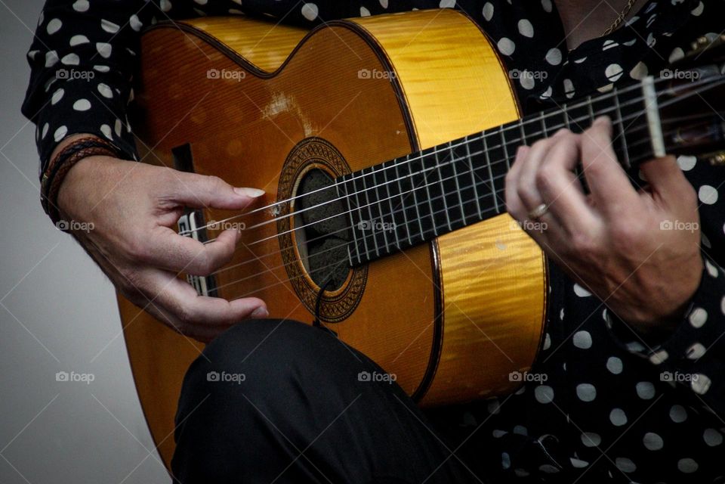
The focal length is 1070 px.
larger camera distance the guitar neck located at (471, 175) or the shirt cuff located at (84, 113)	the shirt cuff
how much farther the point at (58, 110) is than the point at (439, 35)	5.6 inches
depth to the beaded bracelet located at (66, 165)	35.2 inches
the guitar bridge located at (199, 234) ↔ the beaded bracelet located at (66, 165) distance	4.9 inches
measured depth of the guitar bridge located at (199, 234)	35.7 inches
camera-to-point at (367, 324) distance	30.9 inches
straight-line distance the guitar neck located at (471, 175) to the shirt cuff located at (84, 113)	15.1 inches
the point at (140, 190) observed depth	33.6 inches
